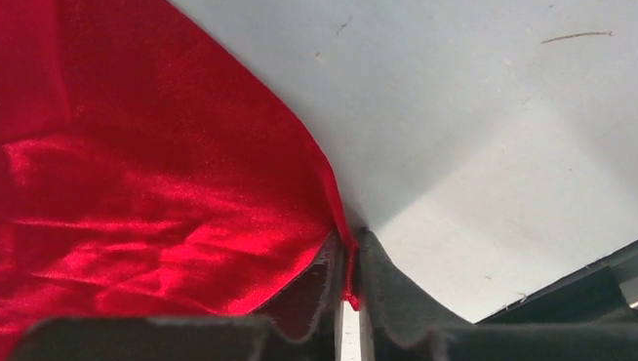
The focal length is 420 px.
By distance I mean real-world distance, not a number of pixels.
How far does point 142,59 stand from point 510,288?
0.15 m

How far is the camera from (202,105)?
0.12m

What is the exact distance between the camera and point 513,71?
103 mm

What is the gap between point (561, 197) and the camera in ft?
0.42

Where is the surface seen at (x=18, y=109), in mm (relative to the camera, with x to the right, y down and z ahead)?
(-86, -20, 129)

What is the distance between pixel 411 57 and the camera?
0.345ft

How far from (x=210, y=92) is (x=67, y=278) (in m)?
0.12

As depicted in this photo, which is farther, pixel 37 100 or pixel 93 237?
pixel 93 237

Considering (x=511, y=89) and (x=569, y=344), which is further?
(x=511, y=89)

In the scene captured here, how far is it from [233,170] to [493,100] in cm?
7.9

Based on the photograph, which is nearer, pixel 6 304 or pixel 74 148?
pixel 74 148

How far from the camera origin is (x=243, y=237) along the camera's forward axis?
0.15 meters

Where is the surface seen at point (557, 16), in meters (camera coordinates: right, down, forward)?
(0.055, -0.038, 0.093)

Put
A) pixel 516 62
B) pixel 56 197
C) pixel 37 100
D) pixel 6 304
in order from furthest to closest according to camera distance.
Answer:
pixel 6 304, pixel 56 197, pixel 37 100, pixel 516 62

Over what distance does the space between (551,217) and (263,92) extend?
3.93 inches

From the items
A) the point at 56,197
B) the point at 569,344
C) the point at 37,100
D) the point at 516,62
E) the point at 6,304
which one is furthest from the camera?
the point at 6,304

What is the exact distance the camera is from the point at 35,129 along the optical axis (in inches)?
5.23

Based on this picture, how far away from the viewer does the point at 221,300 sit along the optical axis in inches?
7.29

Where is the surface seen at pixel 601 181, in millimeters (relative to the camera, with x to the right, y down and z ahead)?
(87, 0, 121)

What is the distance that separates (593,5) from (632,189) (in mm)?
63

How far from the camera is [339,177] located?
134mm

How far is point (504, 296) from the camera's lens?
0.535 feet

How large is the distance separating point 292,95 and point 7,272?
0.507 ft
